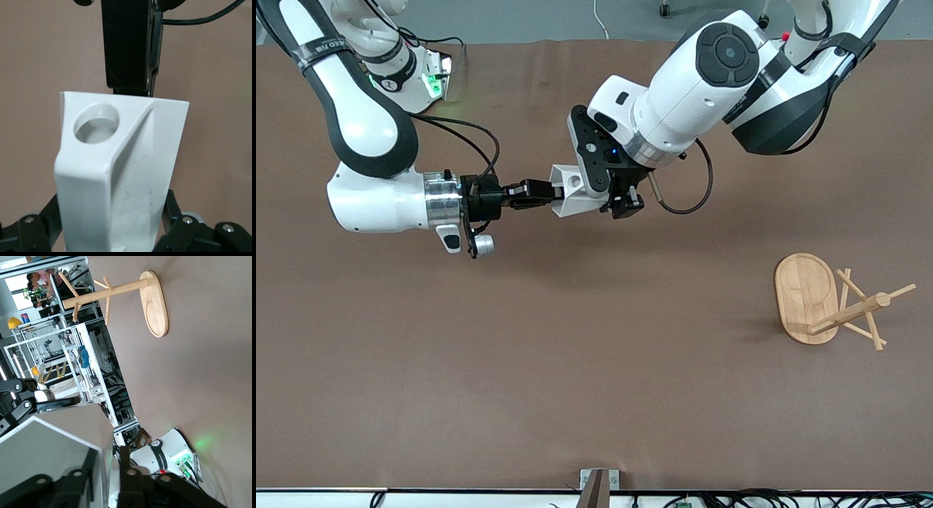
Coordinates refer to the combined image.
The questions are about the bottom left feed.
Query: Compare pixel [83, 433] with pixel [247, 470]: which one is closer to the camera? Reply in plain English.
Result: Measured from the camera, the closer of pixel [83, 433] and pixel [247, 470] is pixel [83, 433].
Query: Estimate the extra distance from the camera to pixel [16, 267] compared with the cup near [31, 455]. Reply in plain English.
Result: Relative to the cup near [31, 455], pixel [16, 267] is further back by 38.0 inches.
Query: Is it pixel [90, 411] or pixel [248, 301] that's farther from the camera? Reply in plain English.
Result: Of the pair pixel [90, 411] and pixel [248, 301], the one farther out is pixel [248, 301].
Query: distance camera pixel [166, 288]
Reply in plain English.
Result: Along the camera's viewing axis, pixel [166, 288] is 24.7 inches out.
